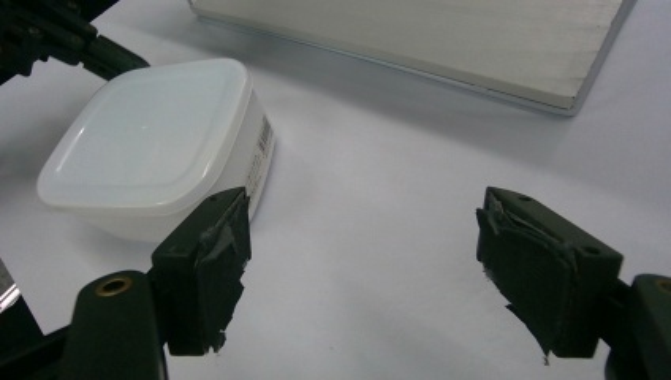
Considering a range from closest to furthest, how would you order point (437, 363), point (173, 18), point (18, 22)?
point (437, 363)
point (18, 22)
point (173, 18)

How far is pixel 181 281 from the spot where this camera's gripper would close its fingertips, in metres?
0.061

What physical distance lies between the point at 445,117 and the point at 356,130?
62 mm

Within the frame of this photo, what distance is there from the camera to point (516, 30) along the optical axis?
0.241 metres

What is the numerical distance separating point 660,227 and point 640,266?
2.5cm

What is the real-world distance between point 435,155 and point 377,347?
121 millimetres

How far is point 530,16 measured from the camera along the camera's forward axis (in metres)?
0.245

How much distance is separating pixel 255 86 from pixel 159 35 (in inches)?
7.26

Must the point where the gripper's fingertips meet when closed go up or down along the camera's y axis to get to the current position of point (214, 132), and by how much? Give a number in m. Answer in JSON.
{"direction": "up", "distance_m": 0.038}

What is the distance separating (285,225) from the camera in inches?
8.80

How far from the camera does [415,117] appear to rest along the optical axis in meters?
0.243

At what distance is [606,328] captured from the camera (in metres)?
0.068

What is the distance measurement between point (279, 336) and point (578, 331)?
5.97 inches

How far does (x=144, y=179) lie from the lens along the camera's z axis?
184mm

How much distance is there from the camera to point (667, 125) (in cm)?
19.5

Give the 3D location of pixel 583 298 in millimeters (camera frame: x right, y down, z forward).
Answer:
(49, 21, 67)

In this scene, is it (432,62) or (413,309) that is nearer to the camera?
(413,309)

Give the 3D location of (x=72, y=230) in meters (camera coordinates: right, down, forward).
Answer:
(-0.205, 0.032, 0.267)

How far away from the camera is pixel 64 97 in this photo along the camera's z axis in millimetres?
376

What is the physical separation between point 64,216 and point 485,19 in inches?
14.33

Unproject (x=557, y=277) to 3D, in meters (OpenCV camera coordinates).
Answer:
(0.045, 0.018, 0.069)

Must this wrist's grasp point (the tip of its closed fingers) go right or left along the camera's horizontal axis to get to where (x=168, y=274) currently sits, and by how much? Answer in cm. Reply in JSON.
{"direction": "left", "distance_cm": 4.1}

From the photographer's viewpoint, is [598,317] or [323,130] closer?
[598,317]

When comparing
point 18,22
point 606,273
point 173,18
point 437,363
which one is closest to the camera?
point 606,273

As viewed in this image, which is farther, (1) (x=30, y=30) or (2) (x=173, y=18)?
(2) (x=173, y=18)

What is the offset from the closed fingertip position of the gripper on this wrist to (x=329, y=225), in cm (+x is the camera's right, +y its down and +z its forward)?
(-1.2, 1.6, 10.4)

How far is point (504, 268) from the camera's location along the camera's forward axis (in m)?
0.088
